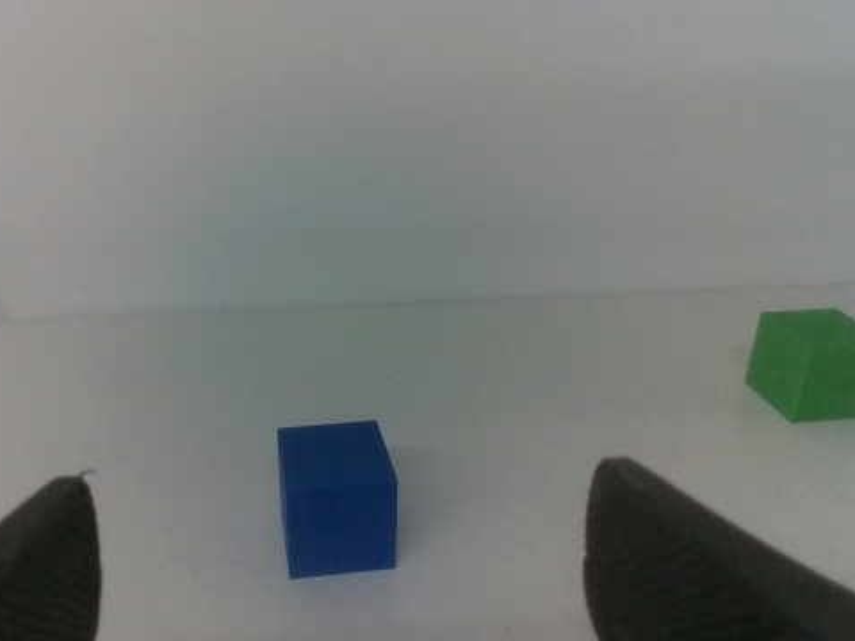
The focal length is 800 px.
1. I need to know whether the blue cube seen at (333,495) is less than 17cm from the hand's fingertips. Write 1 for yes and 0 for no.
0
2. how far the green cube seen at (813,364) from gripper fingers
43.6cm from the fingertips.
